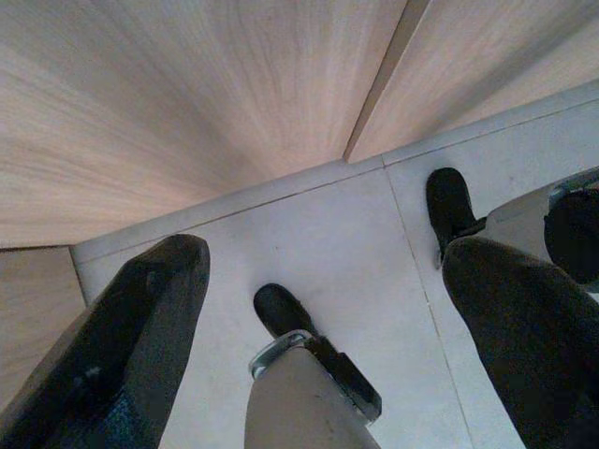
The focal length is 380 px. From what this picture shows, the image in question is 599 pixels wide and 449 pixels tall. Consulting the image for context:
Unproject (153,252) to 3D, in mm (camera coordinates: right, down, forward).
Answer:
(-32, 7, 83)

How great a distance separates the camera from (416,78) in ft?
1.031

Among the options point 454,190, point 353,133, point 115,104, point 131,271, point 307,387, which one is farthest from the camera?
point 454,190

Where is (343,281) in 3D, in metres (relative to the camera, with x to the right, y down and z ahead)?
(0.074, 0.104, 0.660)

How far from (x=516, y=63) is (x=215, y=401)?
25.98 inches

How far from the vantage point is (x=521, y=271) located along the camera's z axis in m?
0.075

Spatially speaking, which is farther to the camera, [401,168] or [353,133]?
[401,168]

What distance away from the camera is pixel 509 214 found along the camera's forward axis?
0.404 m

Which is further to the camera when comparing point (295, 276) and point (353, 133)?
point (295, 276)

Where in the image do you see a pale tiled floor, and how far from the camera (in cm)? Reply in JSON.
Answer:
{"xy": [365, 253], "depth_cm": 66.1}

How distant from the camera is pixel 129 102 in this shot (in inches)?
8.39

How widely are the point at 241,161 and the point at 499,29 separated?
278 millimetres

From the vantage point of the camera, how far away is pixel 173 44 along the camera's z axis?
0.575 ft

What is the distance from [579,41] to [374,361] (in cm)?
53.2

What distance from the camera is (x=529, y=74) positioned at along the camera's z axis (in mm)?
450

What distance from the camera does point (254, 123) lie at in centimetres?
32.3

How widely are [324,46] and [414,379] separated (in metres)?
0.608

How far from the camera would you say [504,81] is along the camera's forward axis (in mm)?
444
